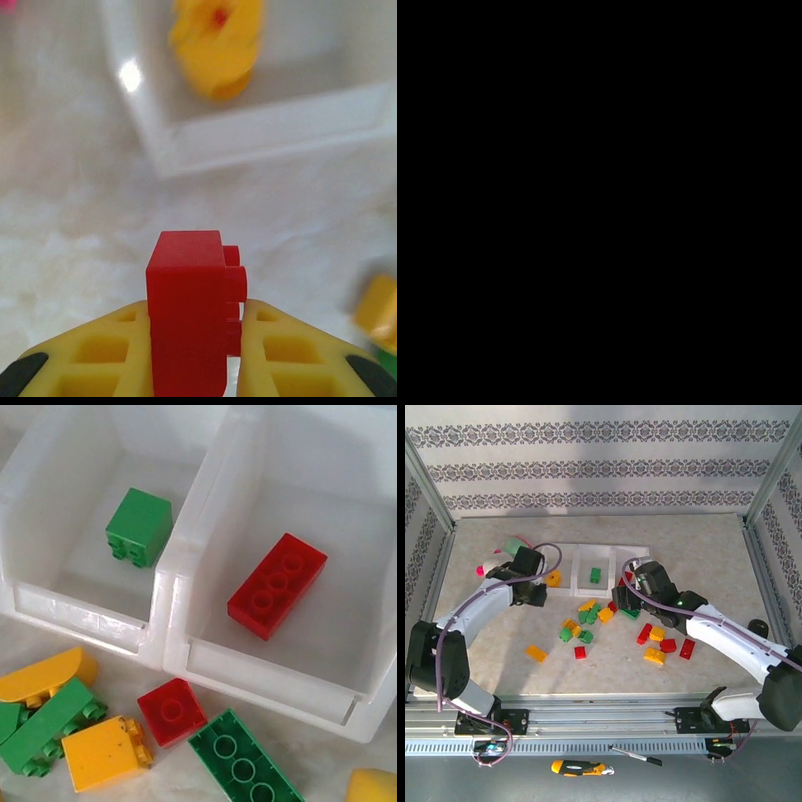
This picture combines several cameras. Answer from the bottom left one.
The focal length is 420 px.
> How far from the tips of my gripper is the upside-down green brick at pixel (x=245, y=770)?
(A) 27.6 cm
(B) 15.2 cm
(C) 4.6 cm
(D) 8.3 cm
B
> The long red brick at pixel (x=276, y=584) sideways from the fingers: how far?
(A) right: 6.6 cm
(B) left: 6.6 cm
A
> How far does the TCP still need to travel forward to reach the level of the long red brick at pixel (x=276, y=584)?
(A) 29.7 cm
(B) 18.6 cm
B
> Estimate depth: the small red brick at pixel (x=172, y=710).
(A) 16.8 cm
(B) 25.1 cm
B
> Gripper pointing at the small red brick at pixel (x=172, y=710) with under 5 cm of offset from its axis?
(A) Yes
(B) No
B
